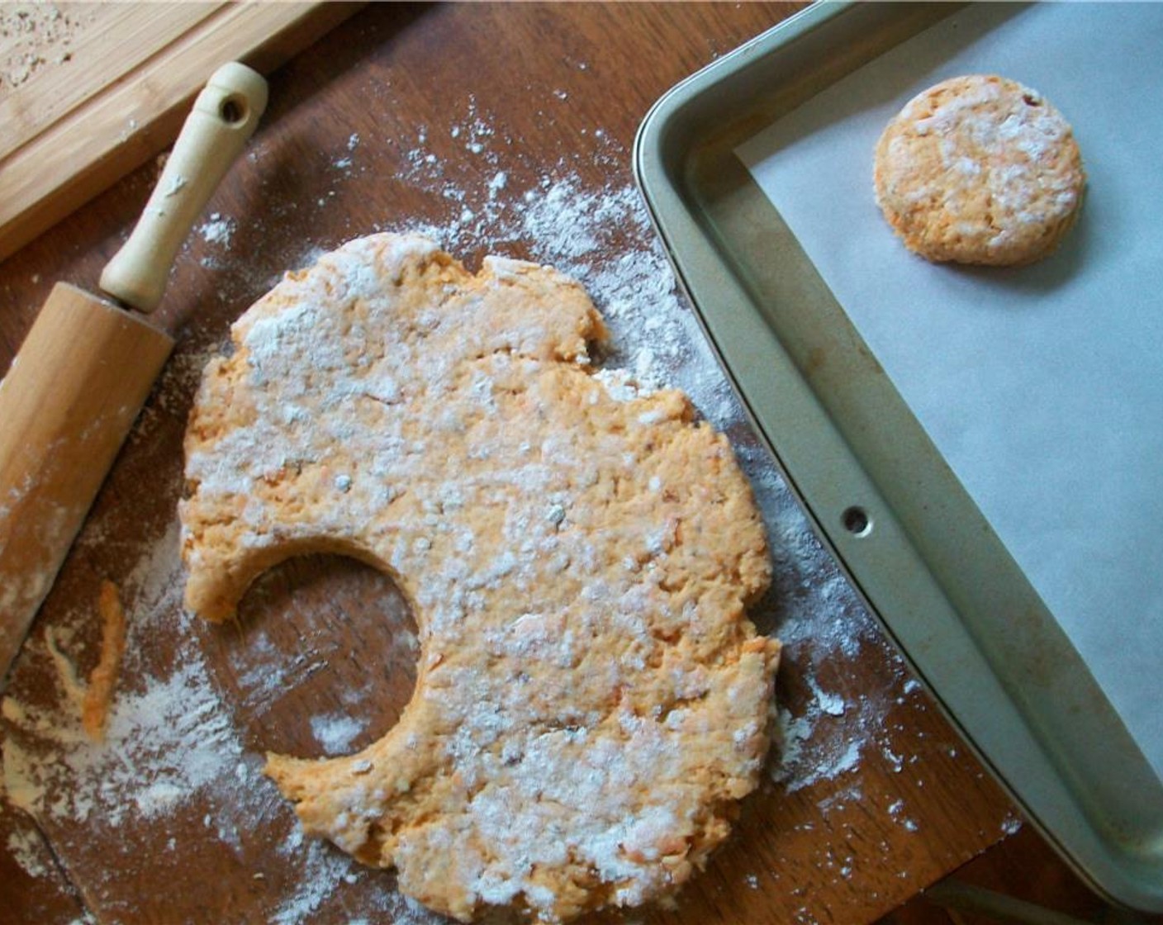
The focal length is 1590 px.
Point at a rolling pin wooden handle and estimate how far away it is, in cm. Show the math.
Position in the image: (187, 182)
Edge pixels: (122, 301), (250, 68)
Apparent span = sqrt((250 - 122)**2 + (301 - 68)**2) = 266 px
Physical span ~ 8.8 cm
Distance from the camera = focal length * physical span / apparent span = 1590 * 8.8 / 266 = 52.6 cm
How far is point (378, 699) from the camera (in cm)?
54.1
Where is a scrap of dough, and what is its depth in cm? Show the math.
Position in the image: (105, 662)
Edge pixels: (93, 739), (116, 585)
Apparent span = sqrt((116 - 93)**2 + (739 - 585)**2) = 156 px
Physical span ~ 5.3 cm
Distance from the camera = focal length * physical span / apparent span = 1590 * 5.3 / 156 = 54.0 cm
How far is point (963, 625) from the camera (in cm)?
51.1
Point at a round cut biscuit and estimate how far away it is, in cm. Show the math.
Position in the image: (978, 173)
Edge pixels: (875, 158), (1083, 187)
Apparent span = sqrt((1083 - 875)**2 + (187 - 158)**2) = 210 px
Physical span ~ 6.9 cm
Distance from the camera = focal length * physical span / apparent span = 1590 * 6.9 / 210 = 52.2 cm
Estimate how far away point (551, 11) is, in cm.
55.5
